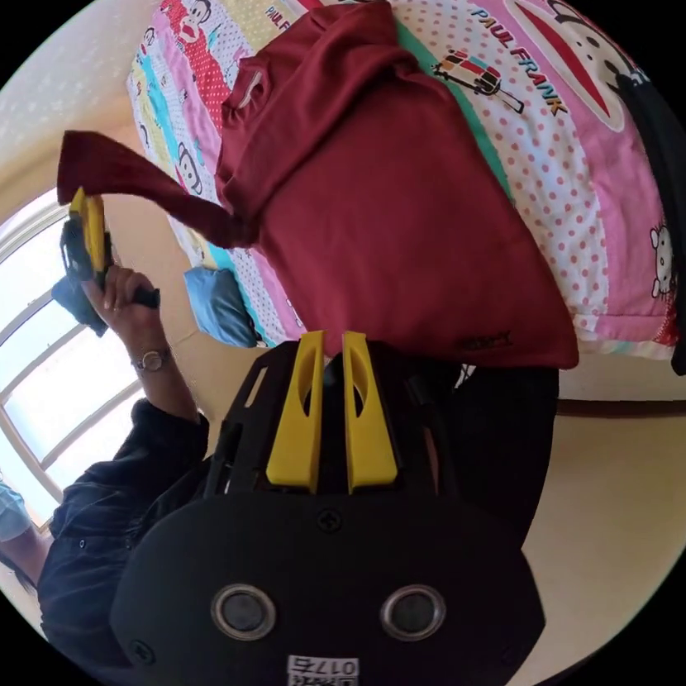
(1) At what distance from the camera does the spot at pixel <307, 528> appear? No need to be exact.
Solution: 4 cm
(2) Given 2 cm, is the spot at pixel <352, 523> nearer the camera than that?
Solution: nope
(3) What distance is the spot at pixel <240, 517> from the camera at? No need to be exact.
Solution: 4 cm
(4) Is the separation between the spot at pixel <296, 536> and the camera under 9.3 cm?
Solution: yep
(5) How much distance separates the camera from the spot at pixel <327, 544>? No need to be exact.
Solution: 4 cm
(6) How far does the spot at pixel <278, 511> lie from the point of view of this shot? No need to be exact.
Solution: 5 cm
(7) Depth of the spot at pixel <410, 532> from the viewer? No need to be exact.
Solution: 4 cm
